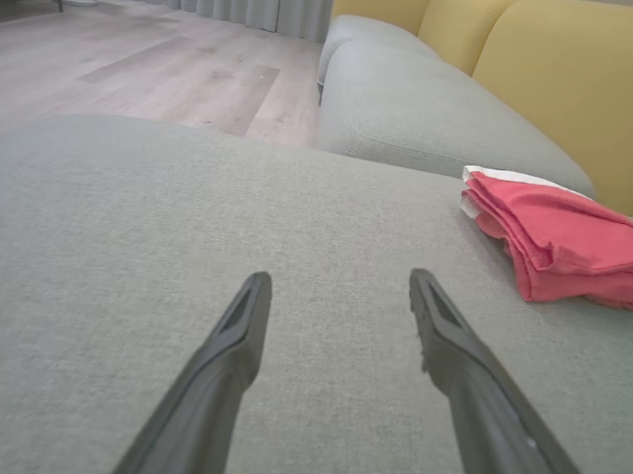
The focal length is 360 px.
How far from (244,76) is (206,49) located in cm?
57.3

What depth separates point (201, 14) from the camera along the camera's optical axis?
3.376 meters

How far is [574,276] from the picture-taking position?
24.9 cm

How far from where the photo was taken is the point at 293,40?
10.706 ft

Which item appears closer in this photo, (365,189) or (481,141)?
(365,189)

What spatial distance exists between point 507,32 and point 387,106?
37.93 inches

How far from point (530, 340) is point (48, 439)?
27.7 centimetres

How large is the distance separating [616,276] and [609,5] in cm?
108.2

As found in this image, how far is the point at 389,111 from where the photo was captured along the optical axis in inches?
28.09

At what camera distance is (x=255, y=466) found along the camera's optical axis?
15.8 centimetres

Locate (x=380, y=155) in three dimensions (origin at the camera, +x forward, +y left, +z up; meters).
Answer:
(0.648, -0.116, 0.148)

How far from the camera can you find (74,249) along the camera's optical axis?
239 millimetres

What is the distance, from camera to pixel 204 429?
62 mm

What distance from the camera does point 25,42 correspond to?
1.754 meters

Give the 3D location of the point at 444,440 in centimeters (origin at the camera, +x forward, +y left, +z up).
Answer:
(17.7, -6.7, -10.6)

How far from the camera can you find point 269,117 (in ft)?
5.174

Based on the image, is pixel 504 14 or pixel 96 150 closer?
pixel 96 150

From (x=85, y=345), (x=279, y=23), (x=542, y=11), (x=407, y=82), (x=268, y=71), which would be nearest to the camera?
(x=85, y=345)

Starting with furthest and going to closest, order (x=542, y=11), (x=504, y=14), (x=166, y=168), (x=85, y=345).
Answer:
(x=504, y=14)
(x=542, y=11)
(x=166, y=168)
(x=85, y=345)

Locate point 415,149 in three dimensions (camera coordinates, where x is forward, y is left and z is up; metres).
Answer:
(0.649, -0.182, 0.160)

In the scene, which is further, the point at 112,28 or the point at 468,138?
the point at 112,28

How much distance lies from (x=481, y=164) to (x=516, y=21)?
38.50 inches

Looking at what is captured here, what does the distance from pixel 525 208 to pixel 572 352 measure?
0.419 feet
